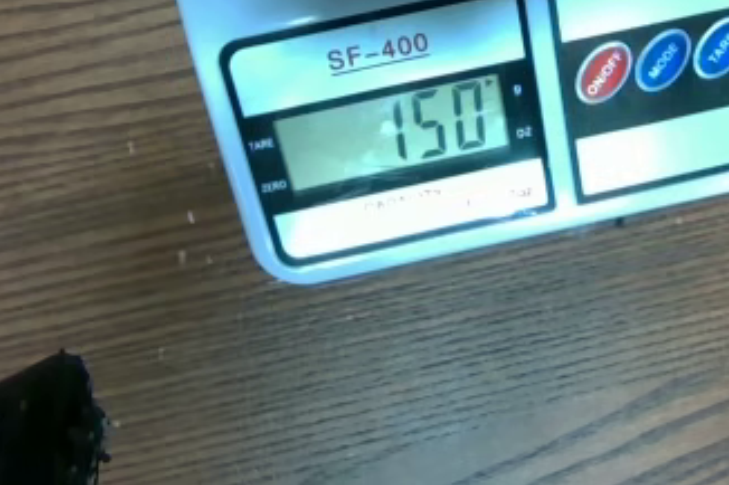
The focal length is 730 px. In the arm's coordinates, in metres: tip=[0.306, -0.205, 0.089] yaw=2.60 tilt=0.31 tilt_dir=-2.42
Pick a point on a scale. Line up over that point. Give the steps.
Scale: pixel (405, 222)
Where the gripper would land: (419, 224)
Error right in the picture ≈ -0.004 m
Error up in the picture ≈ 0.000 m
Picture right, in the arm's axes = (cos(yaw), sin(yaw)) = (cos(2.60), sin(2.60)) = (-0.857, 0.516)
Picture up, in the arm's axes = (-sin(yaw), cos(yaw)) = (-0.516, -0.857)
Move = error right * picture right + error up * picture up = -0.004 * (-0.857, 0.516) + 0.000 * (-0.516, -0.857) = (0.003, -0.002) m
Target = tip + move = (0.306, -0.205) + (0.003, -0.002) = (0.309, -0.207) m
Distance to move = sqrt(0.003^2 + (-0.002)^2) = 0.004 m
Lined up to begin with (within 0.02 m)? 0.004 < 0.02, so yes
